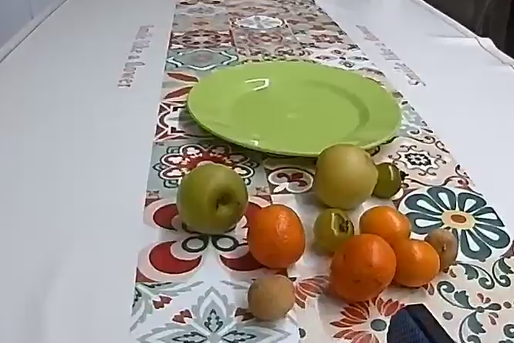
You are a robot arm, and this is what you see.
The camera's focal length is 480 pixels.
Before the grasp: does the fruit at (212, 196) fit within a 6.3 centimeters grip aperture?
yes
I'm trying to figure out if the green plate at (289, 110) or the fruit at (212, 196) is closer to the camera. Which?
the fruit
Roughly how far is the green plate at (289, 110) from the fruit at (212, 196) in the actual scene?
About 21.1 centimeters apart.
